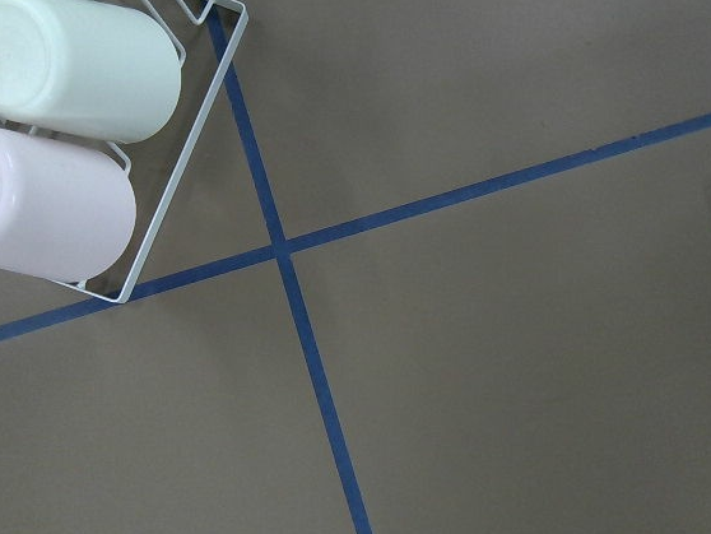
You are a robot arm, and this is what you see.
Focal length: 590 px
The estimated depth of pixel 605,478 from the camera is 0.396 m.
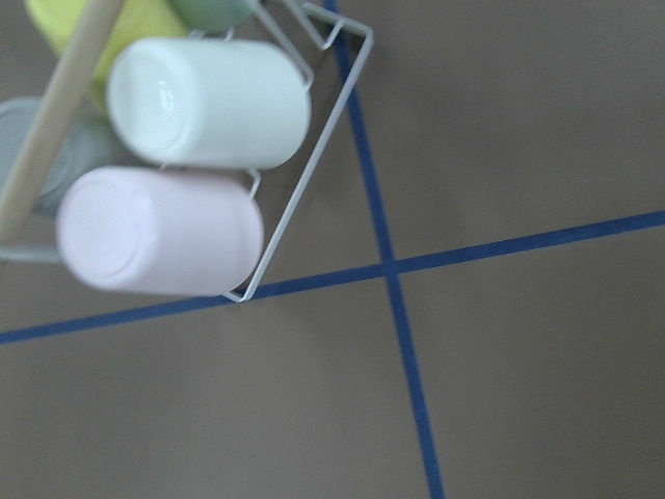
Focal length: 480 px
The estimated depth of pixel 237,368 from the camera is 0.368 m.
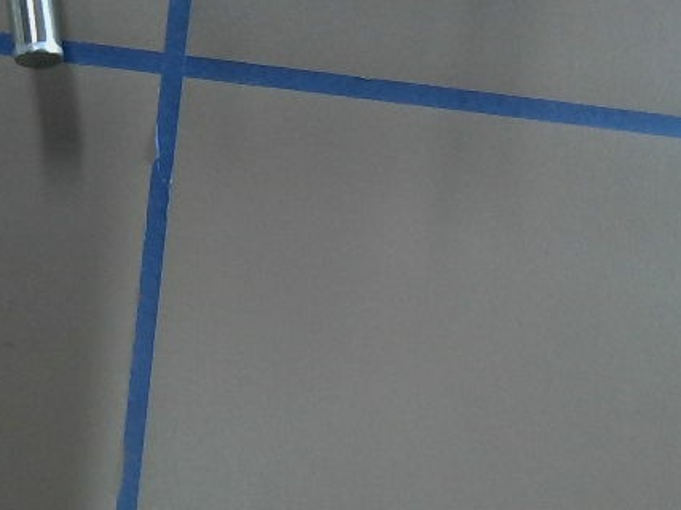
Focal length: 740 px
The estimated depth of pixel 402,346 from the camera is 0.358 m.
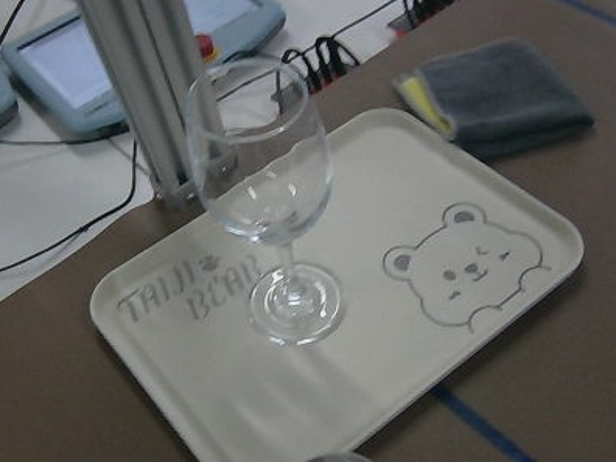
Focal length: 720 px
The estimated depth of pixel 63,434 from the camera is 0.468 m.
